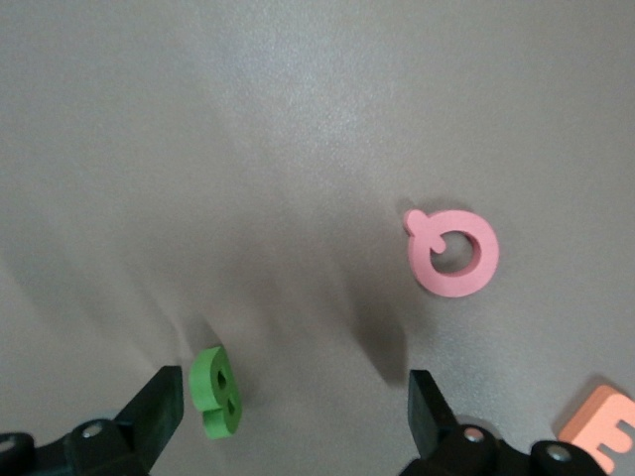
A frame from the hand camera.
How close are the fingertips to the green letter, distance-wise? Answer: 3.5 centimeters
